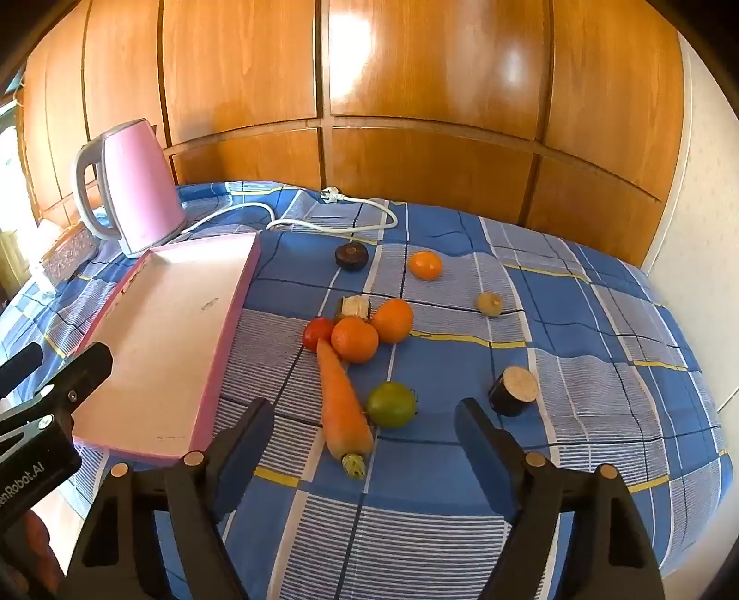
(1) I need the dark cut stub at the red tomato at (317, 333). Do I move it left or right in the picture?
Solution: left
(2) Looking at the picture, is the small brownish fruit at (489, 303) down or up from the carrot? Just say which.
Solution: up
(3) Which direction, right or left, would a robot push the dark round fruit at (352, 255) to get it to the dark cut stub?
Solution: right
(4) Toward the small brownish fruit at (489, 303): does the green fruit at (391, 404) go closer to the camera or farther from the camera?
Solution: farther
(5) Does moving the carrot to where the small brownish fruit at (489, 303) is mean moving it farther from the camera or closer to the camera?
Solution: farther
